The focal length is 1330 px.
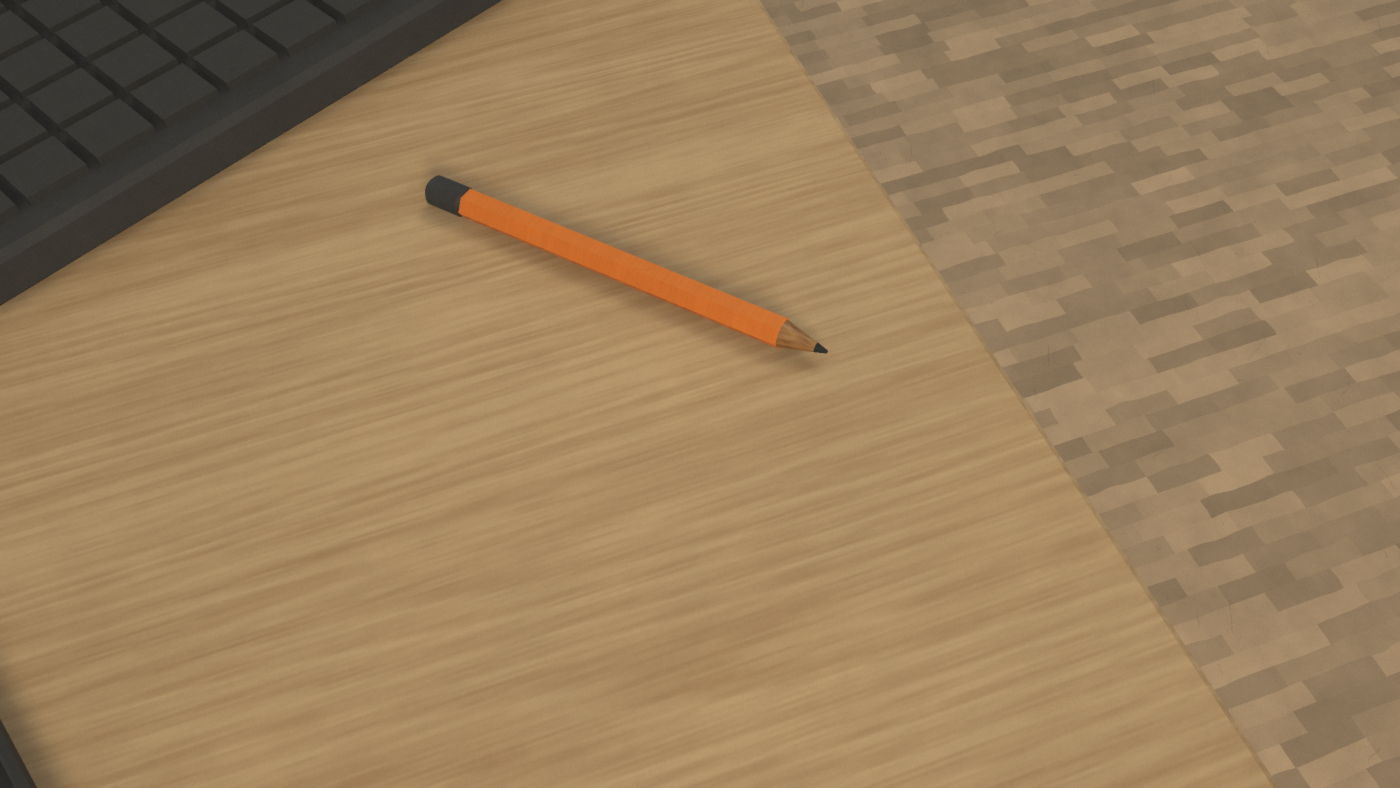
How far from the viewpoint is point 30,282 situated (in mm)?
321

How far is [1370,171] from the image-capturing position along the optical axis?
119.3cm

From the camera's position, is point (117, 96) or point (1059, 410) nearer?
point (117, 96)

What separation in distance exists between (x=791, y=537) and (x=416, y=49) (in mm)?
189

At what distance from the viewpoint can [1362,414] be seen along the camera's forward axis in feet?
3.37

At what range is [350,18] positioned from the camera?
361 mm

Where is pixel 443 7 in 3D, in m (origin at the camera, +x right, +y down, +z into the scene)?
(-0.072, -0.108, 0.371)

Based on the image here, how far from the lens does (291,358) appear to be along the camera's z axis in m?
0.31

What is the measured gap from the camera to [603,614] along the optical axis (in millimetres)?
263

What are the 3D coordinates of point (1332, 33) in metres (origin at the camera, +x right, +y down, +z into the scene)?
(0.628, -0.358, 1.315)

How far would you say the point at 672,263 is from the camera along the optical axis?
1.054ft

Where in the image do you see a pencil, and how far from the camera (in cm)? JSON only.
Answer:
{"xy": [619, 266], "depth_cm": 31.2}

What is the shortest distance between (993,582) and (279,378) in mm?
165

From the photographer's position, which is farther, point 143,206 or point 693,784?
point 143,206

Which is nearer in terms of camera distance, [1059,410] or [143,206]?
[143,206]

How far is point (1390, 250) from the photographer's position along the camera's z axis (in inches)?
44.60

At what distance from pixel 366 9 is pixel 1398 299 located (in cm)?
99.5
